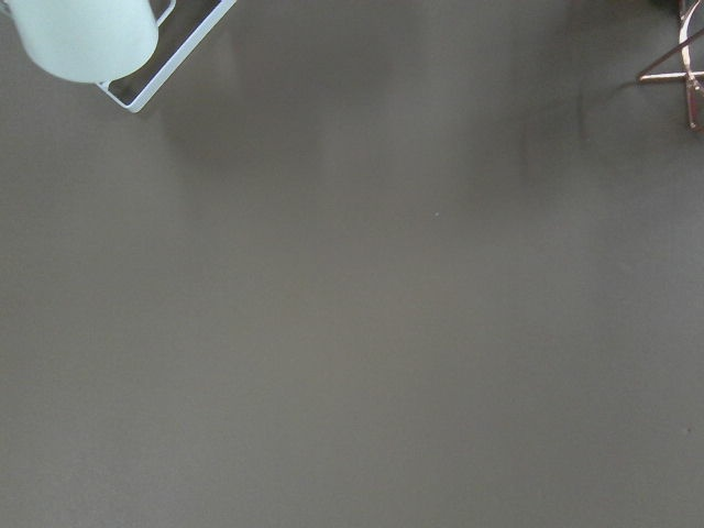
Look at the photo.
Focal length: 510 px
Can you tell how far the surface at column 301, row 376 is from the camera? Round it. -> 39 centimetres
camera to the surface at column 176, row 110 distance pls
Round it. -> 39 centimetres
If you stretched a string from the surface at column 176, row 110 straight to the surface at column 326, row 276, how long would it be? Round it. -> 17 centimetres
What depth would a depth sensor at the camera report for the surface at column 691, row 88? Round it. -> 40 centimetres
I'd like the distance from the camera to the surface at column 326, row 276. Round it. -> 39 centimetres
